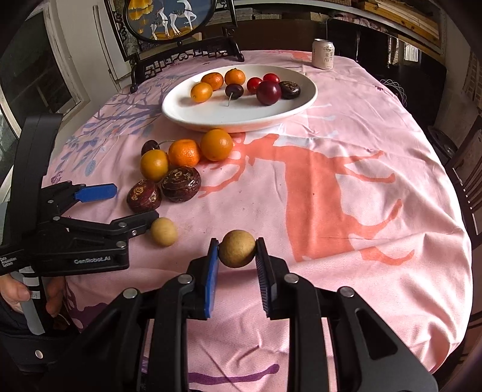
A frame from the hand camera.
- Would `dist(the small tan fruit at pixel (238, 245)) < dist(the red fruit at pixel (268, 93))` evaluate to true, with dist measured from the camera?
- yes
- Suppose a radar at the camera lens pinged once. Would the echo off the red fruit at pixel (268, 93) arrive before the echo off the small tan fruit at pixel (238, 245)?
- no
